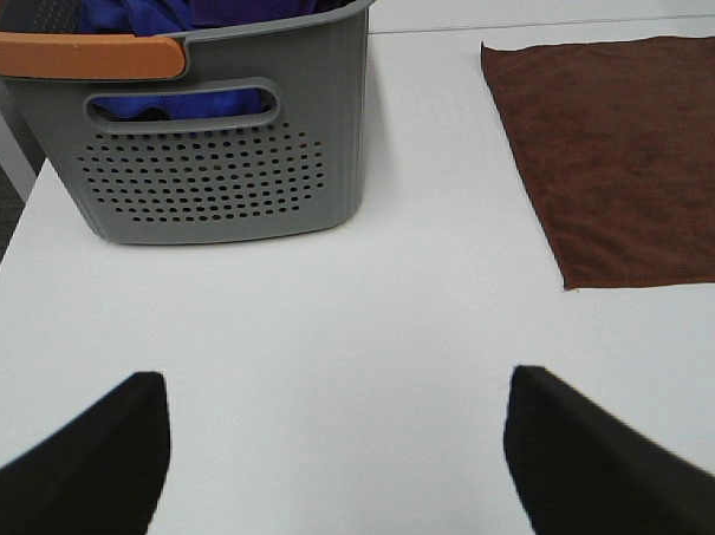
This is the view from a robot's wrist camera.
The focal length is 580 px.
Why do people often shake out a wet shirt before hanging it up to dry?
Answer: To reduce wrinkles
What offset, measured in the gripper's frame, separates the fingertips from the orange handle @ (78, 53) in centimeters? Use a full sentence.
Answer: The fingertips need to go 13.8 centimetres left, 6.2 centimetres up and 24.5 centimetres forward.
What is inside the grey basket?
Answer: Blue and purple fabric is in the grey basket.
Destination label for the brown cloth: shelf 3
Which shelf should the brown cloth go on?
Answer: The brown cloth should go on shelf 3.
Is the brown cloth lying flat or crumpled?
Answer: Flat
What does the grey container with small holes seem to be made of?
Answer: Hard plastic
